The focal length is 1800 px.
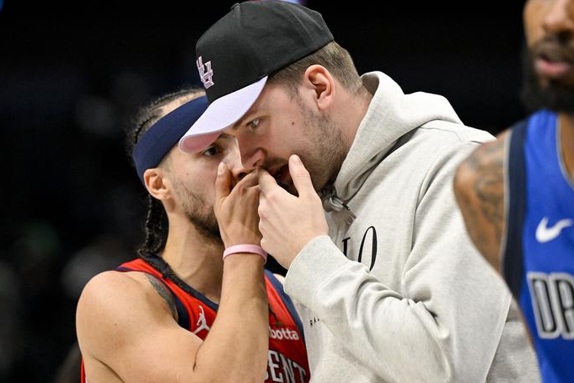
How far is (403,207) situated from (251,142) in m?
0.71

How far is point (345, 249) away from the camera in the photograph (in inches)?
218

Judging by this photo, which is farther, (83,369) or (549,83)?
(83,369)

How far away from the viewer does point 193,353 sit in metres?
6.09

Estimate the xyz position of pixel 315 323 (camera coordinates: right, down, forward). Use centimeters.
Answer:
(9, 41, 561)

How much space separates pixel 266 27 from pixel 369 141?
1.63 ft

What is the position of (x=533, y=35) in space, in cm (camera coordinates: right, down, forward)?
(50, -32, 364)

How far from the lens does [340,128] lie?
5.64 metres

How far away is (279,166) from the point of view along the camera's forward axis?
5.68 meters

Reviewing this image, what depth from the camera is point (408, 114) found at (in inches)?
217

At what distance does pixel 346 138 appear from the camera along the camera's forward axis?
566 cm

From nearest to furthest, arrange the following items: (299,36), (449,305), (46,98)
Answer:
(449,305)
(299,36)
(46,98)

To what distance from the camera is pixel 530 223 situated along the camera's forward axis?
3724 mm

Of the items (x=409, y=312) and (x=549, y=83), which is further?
(x=409, y=312)

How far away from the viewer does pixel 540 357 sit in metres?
3.85

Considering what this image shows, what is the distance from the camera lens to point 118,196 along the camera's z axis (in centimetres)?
1873

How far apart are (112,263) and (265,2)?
11190 mm

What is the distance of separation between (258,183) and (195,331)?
2.47 ft

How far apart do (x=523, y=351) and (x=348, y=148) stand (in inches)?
40.7

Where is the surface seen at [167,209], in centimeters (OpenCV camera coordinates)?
(-50, 8, 752)

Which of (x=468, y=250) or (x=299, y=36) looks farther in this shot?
(x=299, y=36)

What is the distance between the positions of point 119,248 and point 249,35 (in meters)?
11.7

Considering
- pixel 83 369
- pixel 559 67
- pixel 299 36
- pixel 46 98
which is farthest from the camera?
pixel 46 98
